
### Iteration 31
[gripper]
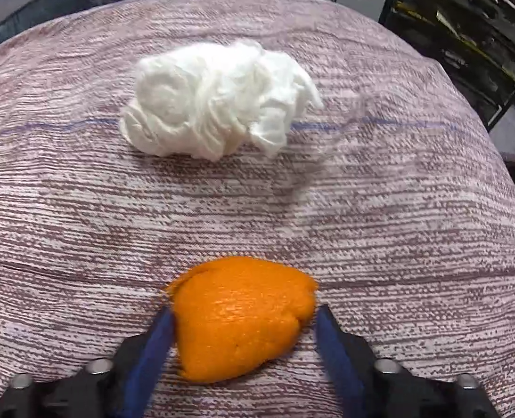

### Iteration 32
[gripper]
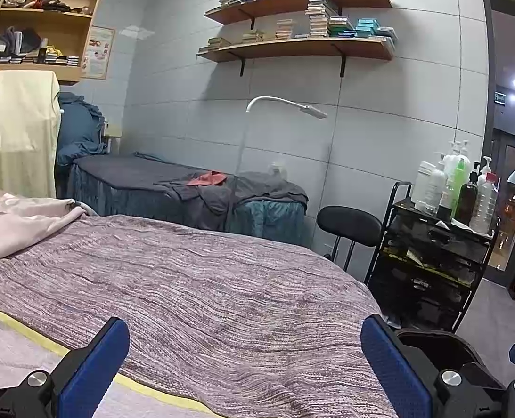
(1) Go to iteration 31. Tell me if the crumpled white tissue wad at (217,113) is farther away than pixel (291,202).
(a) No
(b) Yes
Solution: (a)
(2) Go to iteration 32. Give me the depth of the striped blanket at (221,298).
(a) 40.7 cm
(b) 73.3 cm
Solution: (a)
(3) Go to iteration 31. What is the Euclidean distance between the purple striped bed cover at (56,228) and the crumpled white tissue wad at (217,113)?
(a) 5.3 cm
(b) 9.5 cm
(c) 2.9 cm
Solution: (b)
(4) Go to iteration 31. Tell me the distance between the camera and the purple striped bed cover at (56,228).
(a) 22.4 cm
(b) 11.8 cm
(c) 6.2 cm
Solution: (b)
